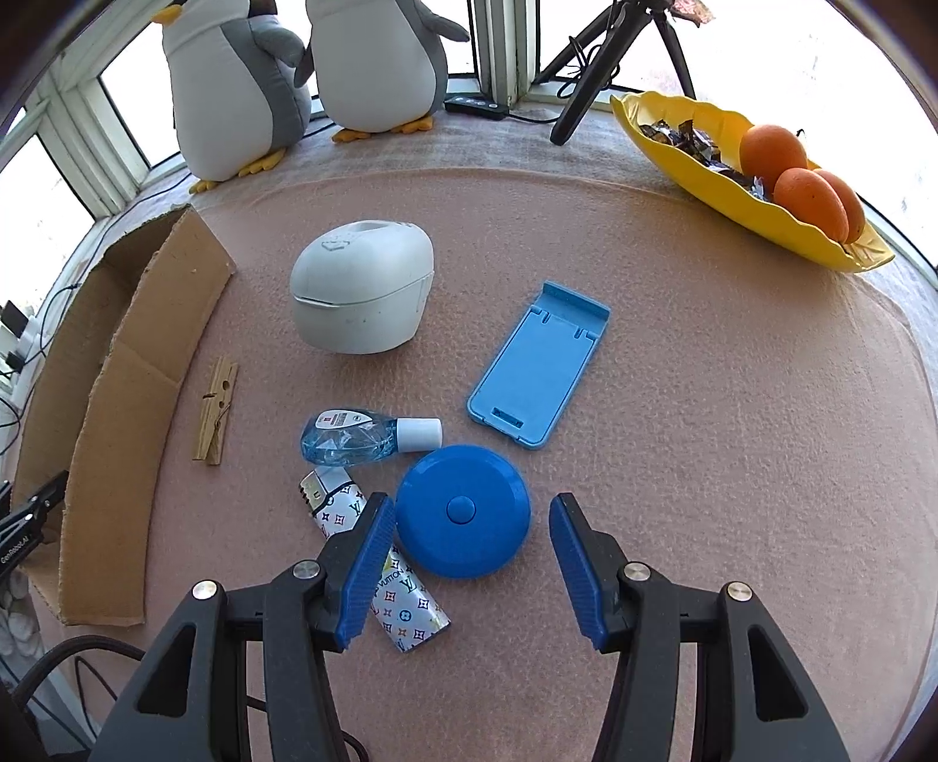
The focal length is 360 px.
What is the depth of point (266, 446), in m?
0.15
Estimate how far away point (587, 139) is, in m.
0.25
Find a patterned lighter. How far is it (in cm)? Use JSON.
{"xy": [399, 592], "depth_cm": 11.8}
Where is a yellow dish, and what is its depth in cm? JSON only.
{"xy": [704, 176], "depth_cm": 15.2}
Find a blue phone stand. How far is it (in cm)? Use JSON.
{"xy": [540, 367], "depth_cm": 15.5}
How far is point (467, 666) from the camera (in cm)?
11.4
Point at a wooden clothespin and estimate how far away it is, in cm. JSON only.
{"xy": [216, 411], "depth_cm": 15.4}
